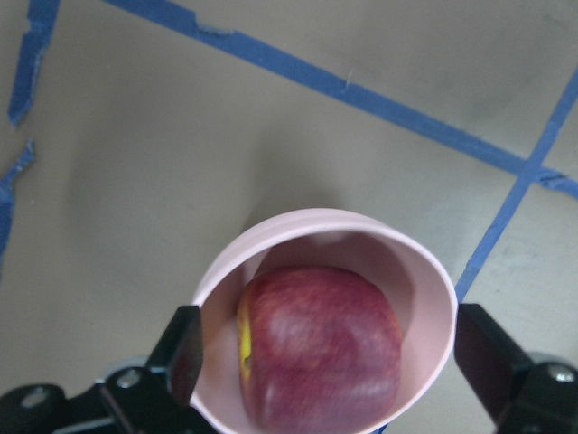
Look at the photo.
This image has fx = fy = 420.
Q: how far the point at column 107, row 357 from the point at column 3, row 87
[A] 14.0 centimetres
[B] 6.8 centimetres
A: A
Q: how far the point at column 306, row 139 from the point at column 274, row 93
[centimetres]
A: 2.7 centimetres
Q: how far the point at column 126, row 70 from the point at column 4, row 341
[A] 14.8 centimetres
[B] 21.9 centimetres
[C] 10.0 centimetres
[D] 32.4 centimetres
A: A
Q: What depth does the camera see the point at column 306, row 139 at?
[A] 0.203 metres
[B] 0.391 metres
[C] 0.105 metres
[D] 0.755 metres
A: A
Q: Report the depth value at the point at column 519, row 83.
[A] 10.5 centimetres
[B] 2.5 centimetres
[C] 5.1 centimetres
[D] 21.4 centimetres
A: D
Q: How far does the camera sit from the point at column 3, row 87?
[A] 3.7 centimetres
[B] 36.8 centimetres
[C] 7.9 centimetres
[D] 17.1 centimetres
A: D
